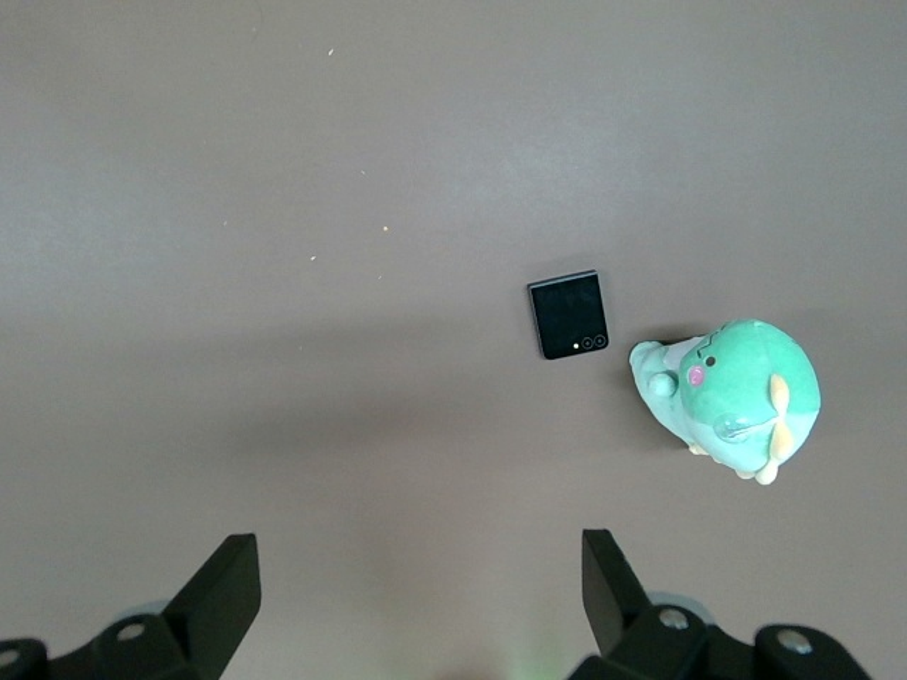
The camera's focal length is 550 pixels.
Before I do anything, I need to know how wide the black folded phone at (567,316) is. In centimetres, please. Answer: about 7.2 cm
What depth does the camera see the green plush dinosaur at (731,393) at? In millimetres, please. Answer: about 428 mm
